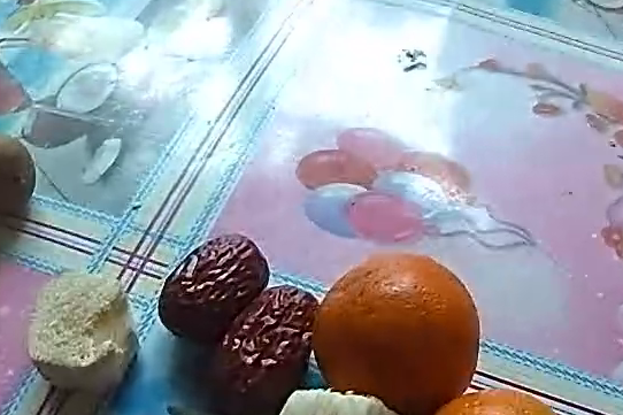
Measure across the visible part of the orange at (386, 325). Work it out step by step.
Physical size ≈ 3.3 cm
Opposite edges: (327, 295), (474, 369)
Size in the image = √((474 − 327)² + (369 − 295)²) = 165 px
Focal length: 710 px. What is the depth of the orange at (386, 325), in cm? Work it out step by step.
Distance from the camera = focal length × physical size / size in the image = 710 × 3.3 / 165 = 14.2 cm
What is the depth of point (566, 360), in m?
0.157
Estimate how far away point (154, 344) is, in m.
0.167
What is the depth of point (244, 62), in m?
0.221
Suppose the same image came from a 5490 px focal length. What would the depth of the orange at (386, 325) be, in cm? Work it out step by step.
Distance from the camera = focal length × physical size / size in the image = 5490 × 3.3 / 165 = 109.8 cm
